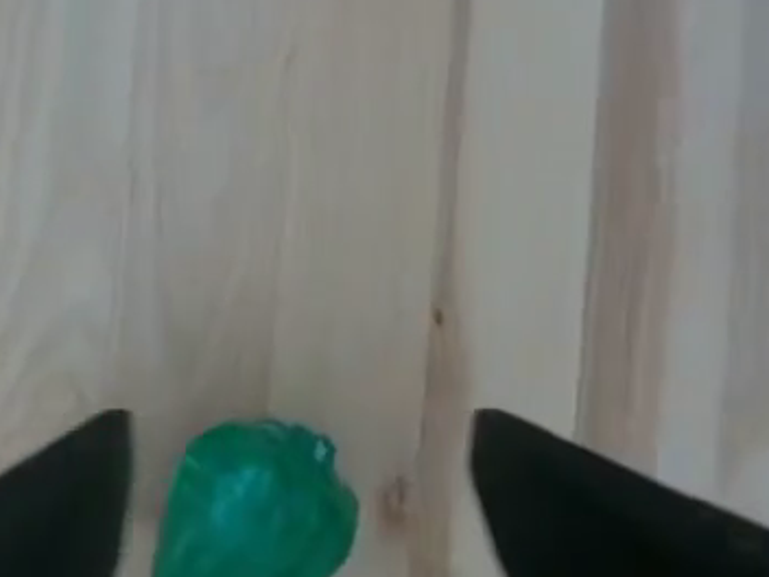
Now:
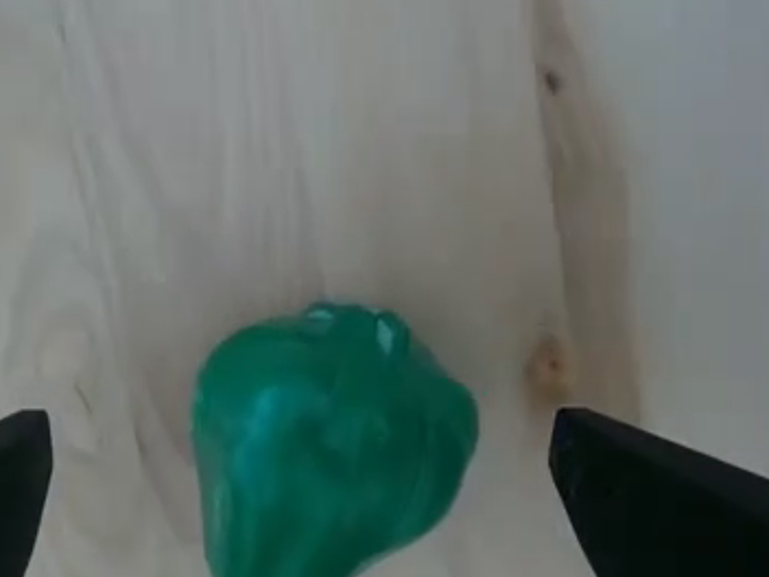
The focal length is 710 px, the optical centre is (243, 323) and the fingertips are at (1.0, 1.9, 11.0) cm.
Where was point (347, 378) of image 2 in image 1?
[297, 471]
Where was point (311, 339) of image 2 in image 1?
[274, 442]
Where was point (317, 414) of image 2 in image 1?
[279, 490]
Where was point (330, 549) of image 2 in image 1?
out of view
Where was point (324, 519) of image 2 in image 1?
[264, 564]
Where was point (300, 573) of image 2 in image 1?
out of view
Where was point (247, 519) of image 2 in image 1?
[207, 557]
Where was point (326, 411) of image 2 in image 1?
[284, 490]
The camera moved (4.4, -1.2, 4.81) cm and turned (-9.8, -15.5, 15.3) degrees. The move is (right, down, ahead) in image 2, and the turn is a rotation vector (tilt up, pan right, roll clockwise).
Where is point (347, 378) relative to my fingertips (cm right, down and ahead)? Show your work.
Same point in image 1: (297, 471)
Lens distortion: small
With the camera's turn undone = (297, 471) rotated by (9.8, 15.5, -15.3) degrees = (518, 307)
Parallax in x = 518 − 347 = 171 px
Pixels from centre = 518 − 243 = 275 px
Depth = (focal length × move right − pixels from centre × move ahead) / parallax = (710 × 4.4 − 275 × 4.81) / 171 = (3124 − 1322.75) / 171 = 1801.25 / 171 = 10.5 cm
Right of the camera = (x − centre x) × depth / focal length = (347 − 243) × 10.5 / 710 = 1.5 cm
Down from the camera = (y − centre y) × depth / focal length = (378 − 323) × 10.5 / 710 = 0.8 cm
From the fingertips = (right, down, depth) − fingertips = (1.5, 0.8, 10.5) − (1.0, 1.9, 11.0) = (0.5, -1.1, -0.5) cm
If I closed now, would that point be between the fingertips? maybe
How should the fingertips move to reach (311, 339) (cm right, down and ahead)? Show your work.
Same point in image 1: (274, 442)
Lens distortion: small
With the camera's turn undone = (274, 442) rotated by (9.8, 15.5, -15.3) degrees = (486, 284)
Parallax in x = 486 − 311 = 175 px
Pixels from centre = 486 − 243 = 243 px
Depth = (focal length × move right − pixels from centre × move ahead) / parallax = (710 × 4.4 − 243 × 4.81) / 175 = (3124 − 1168.83) / 175 = 1955.17 / 175 = 11.2 cm
Right of the camera = (x − centre x) × depth / focal length = (311 − 243) × 11.2 / 710 = 1.1 cm
Down from the camera = (y − centre y) × depth / focal length = (339 − 323) × 11.2 / 710 = 0.3 cm
From the fingertips = (right, down, depth) − fingertips = (1.1, 0.3, 11.2) − (1.0, 1.9, 11.0) = (0.1, -1.6, 0.2) cm
If I closed now, would that point be between the fingertips? maybe
